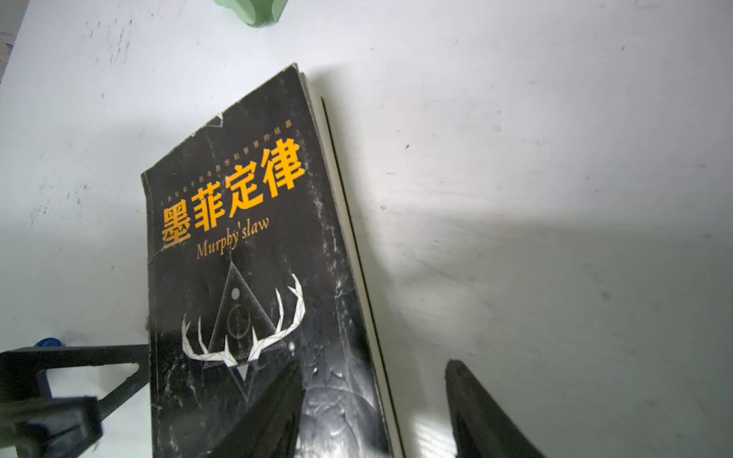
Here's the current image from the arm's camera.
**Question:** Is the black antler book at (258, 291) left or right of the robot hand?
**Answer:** left

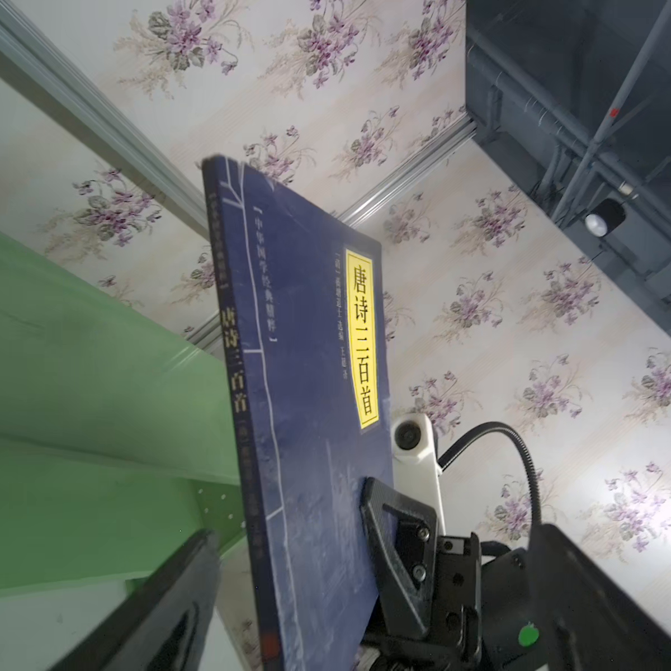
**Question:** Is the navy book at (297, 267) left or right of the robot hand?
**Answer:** left

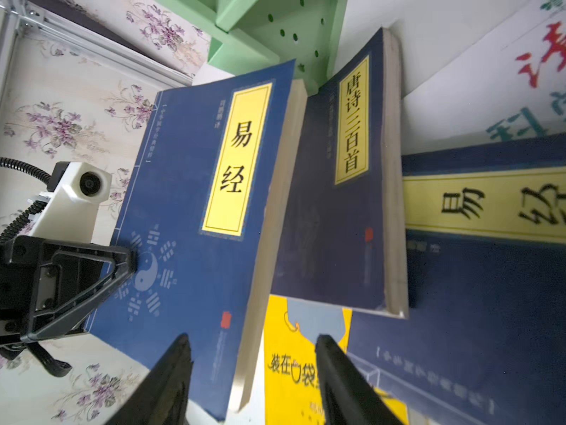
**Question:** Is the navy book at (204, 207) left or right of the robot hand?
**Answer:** left

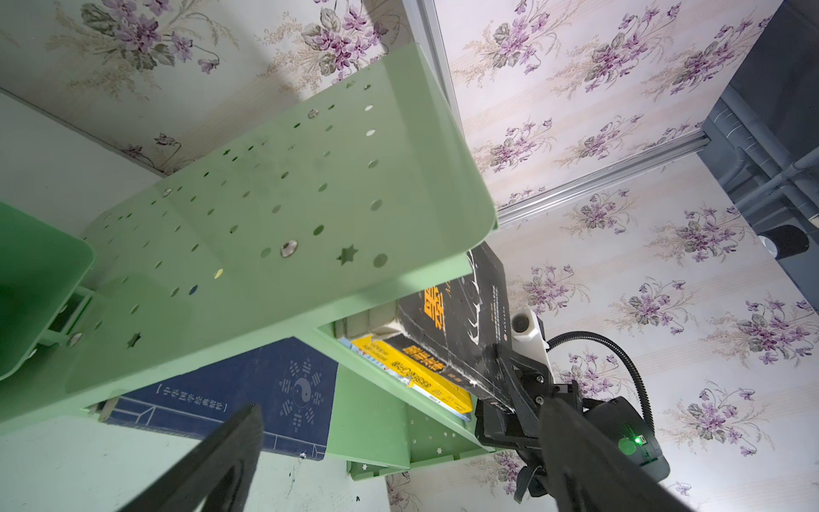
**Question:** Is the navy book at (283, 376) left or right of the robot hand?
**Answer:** left

